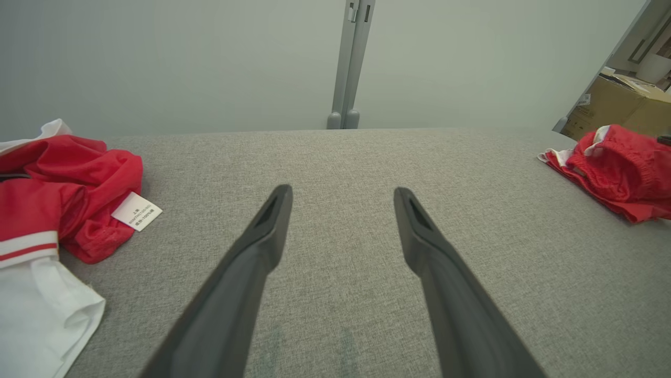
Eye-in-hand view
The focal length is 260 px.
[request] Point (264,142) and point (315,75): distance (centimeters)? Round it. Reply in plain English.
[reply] From point (264,142) to point (315,75) it is 35 cm.
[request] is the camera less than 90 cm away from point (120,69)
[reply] Yes.
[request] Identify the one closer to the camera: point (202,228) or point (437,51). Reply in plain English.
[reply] Between point (202,228) and point (437,51), the one more in the foreground is point (202,228).
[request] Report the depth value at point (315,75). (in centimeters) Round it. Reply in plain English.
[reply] The camera sees point (315,75) at a depth of 60 cm.
